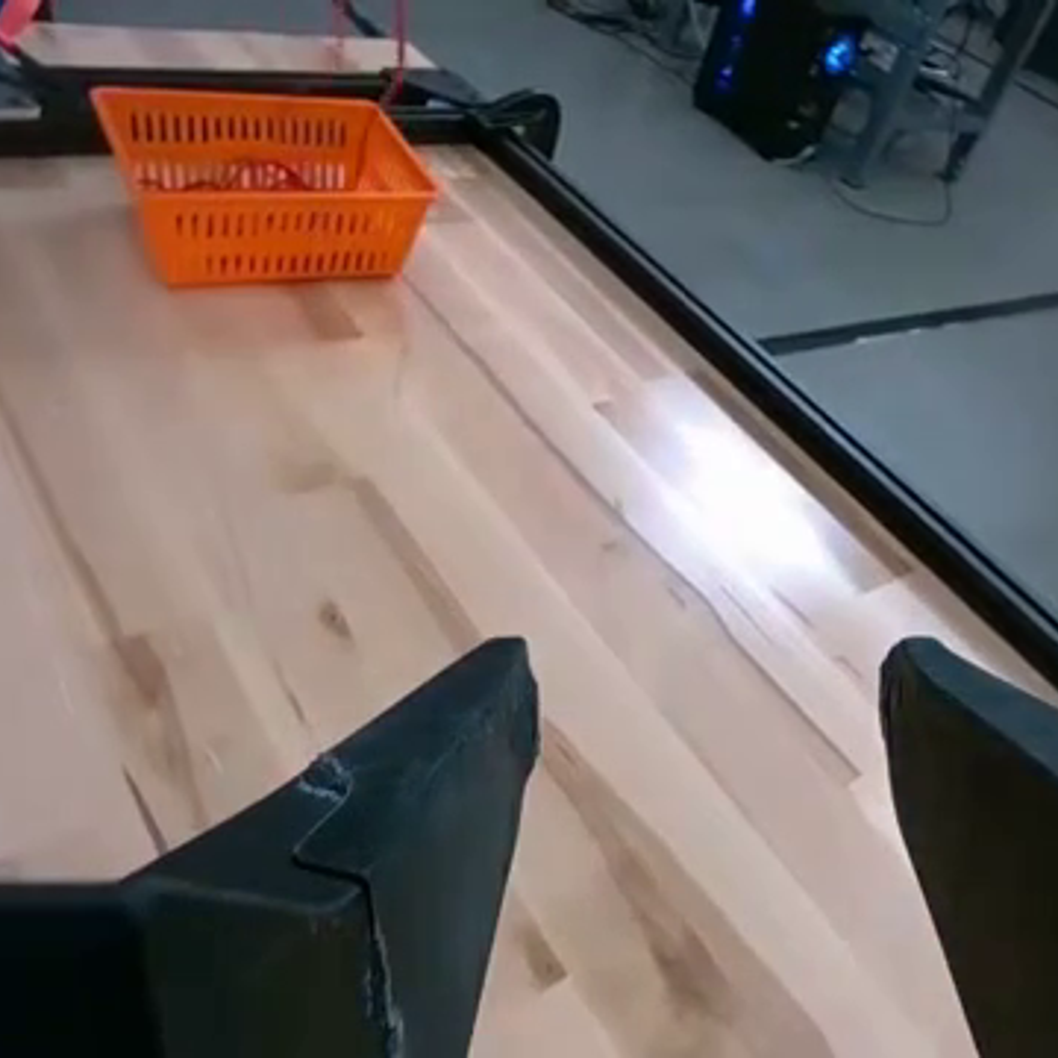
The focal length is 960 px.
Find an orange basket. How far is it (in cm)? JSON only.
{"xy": [257, 157], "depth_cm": 54.5}
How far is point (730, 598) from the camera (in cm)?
42.5
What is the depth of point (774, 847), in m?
0.340
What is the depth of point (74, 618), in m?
0.328
